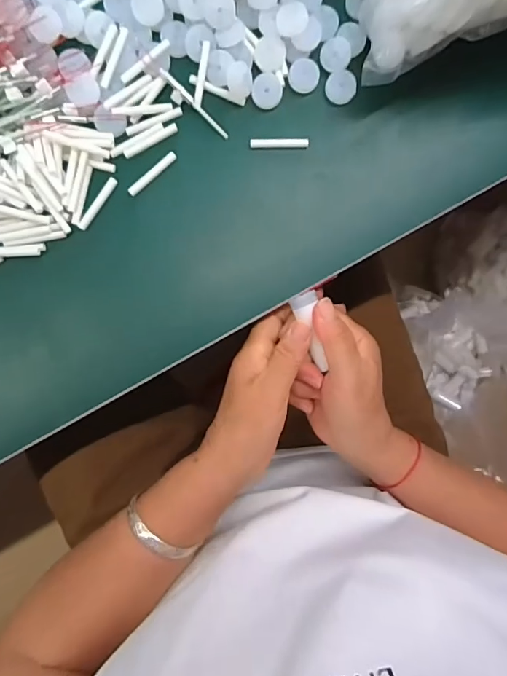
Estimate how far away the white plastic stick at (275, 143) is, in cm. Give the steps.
Endpoints: (249, 143), (309, 143)
Physical span ≈ 4.2 cm
Span in pixels = 309 - 249 = 60 px
Focal length ≈ 420 px
Depth = focal length * physical span / span in pixels = 420 * 4.2 / 60 = 29.4 cm
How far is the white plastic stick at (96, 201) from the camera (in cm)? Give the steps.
Endpoints: (115, 178), (80, 230)
Physical span ≈ 4.2 cm
Span in pixels = sqrt((115 - 80)^2 + (230 - 178)^2) = 63 px
Depth = focal length * physical span / span in pixels = 420 * 4.2 / 63 = 28.0 cm
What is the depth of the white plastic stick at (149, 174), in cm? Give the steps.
Endpoints: (129, 194), (175, 154)
Physical span ≈ 4.2 cm
Span in pixels = sqrt((175 - 129)^2 + (194 - 154)^2) = 61 px
Depth = focal length * physical span / span in pixels = 420 * 4.2 / 61 = 28.9 cm
